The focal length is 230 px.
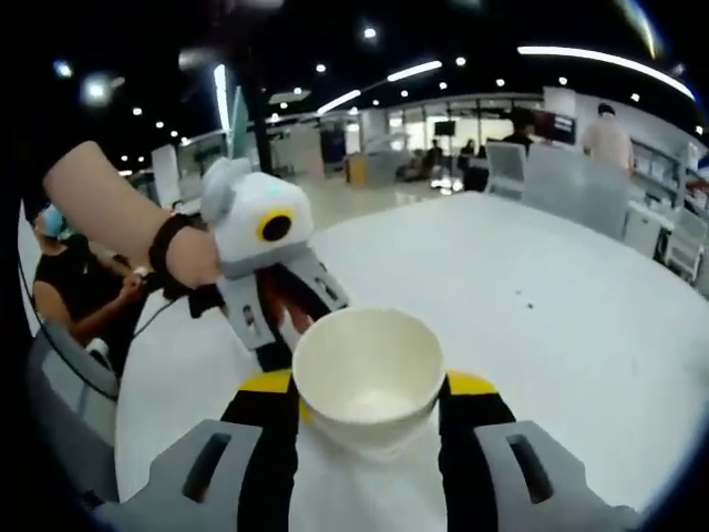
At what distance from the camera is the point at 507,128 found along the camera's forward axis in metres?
3.77

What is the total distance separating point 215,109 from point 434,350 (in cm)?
619.7

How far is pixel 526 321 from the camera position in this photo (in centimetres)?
25.0

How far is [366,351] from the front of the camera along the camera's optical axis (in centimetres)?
12.8

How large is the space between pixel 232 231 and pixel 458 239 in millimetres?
451

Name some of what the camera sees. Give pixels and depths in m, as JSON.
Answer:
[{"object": "single cup", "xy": [369, 372], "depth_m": 0.126}]

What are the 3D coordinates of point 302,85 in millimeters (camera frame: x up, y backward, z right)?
(4094, -3905, -1404)

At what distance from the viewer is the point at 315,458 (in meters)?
0.14

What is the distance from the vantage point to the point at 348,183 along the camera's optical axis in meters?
5.40

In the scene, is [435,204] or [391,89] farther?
[391,89]

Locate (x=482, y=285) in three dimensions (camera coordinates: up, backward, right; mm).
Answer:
(-24, -332, 180)

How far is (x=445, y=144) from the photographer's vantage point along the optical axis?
4614mm

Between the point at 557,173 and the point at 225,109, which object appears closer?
the point at 557,173

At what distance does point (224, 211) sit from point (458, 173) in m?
5.29

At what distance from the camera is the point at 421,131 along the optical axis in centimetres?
502.5

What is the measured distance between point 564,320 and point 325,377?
0.32 metres

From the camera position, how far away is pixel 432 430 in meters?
0.16
